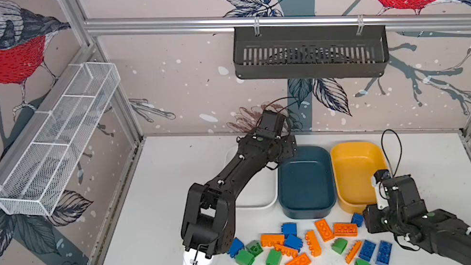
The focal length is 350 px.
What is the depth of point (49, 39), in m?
0.85
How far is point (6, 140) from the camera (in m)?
0.71
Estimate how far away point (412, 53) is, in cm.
104.2
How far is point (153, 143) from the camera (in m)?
1.23
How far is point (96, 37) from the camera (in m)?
0.98
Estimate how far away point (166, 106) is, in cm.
119.4
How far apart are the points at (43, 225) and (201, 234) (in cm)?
42.9
